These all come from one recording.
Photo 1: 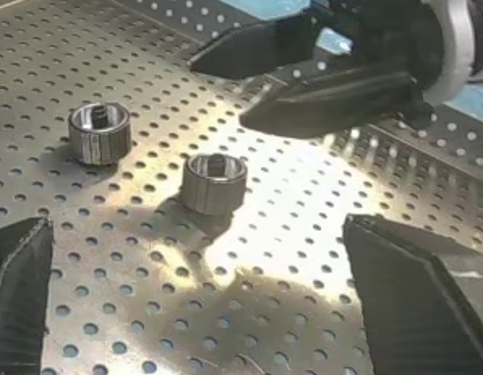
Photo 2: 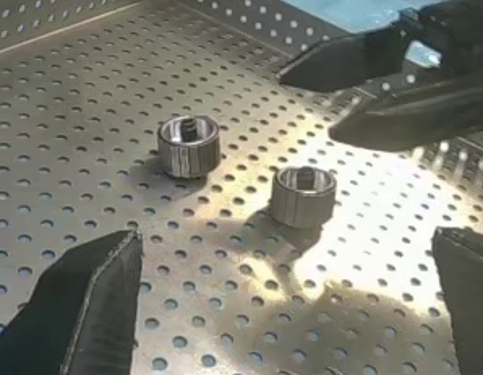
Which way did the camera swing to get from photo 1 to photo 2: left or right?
Left.

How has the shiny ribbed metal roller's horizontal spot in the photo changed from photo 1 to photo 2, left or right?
Right.

